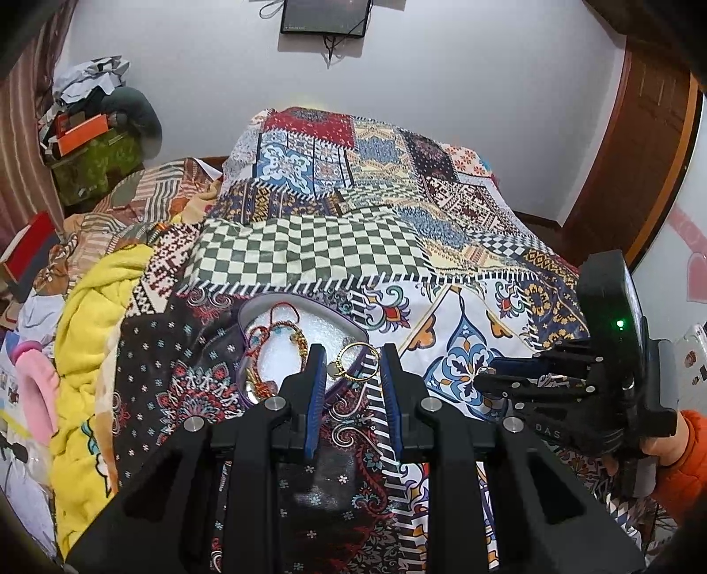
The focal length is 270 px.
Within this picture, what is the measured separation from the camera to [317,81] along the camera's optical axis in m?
1.079

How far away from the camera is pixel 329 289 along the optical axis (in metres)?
0.251

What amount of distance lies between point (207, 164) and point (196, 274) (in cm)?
74.1

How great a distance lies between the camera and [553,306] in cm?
27.1

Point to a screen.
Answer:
[324, 16]

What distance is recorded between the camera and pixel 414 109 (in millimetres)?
1230

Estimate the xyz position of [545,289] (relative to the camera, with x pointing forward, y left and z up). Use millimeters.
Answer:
(286, -243, -6)

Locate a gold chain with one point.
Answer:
(300,342)

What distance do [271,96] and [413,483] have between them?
1531 mm

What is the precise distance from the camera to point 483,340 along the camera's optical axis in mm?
243

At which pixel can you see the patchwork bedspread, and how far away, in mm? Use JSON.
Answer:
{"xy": [309, 247], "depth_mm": 285}

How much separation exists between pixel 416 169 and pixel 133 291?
64.3 centimetres

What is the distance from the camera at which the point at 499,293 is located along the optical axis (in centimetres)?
27.2

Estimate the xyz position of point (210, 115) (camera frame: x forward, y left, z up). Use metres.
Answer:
(1.105, 0.775, 0.911)

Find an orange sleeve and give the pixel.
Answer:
[681, 463]

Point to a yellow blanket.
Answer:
(97, 335)

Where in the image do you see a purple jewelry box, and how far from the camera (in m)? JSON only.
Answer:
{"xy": [248, 318], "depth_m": 0.196}

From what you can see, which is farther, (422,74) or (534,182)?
(534,182)

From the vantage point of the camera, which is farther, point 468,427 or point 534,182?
point 534,182

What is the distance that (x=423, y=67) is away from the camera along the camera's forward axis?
40.99 inches

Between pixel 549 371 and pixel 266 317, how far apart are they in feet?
0.789

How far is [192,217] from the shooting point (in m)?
0.426

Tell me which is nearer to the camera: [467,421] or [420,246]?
[467,421]
